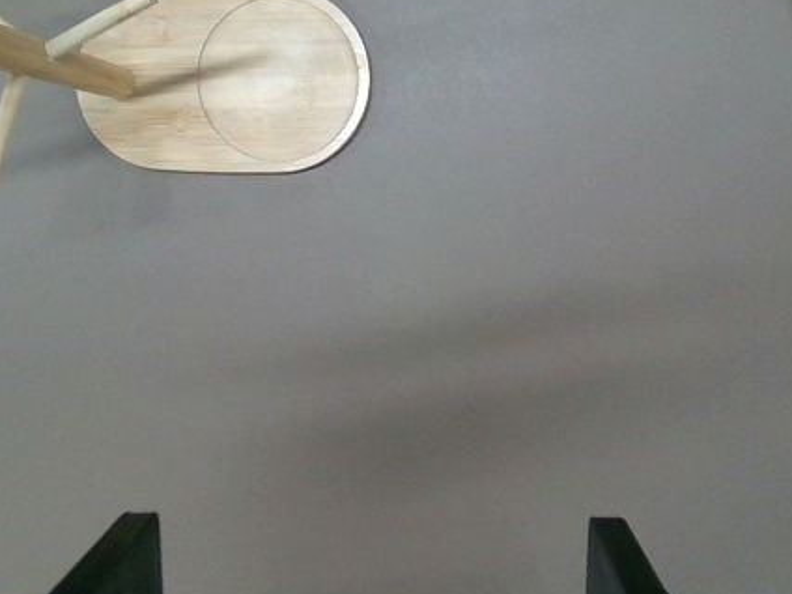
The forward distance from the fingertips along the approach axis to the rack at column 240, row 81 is 0.378 m.
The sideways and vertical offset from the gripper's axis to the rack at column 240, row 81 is 0.123 m left and 0.158 m up.
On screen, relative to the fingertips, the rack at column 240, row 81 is higher.
